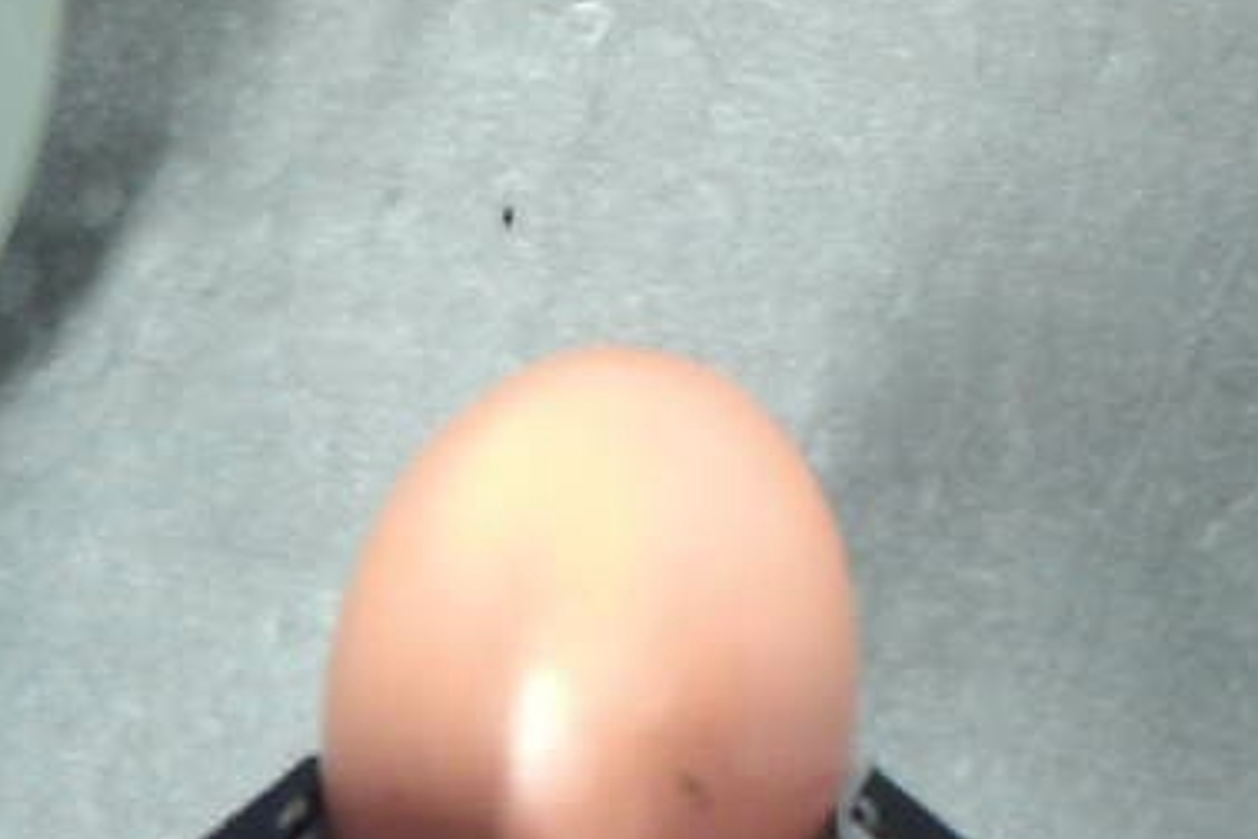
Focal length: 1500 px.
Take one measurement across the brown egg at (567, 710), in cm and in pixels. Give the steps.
True size: about 4.1 cm
Edges: (327, 693), (854, 731)
Size in pixels = sqrt((854 - 327)^2 + (731 - 693)^2) = 528 px
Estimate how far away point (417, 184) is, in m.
0.306
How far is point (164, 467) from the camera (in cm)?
29.5
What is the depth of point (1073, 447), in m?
0.281
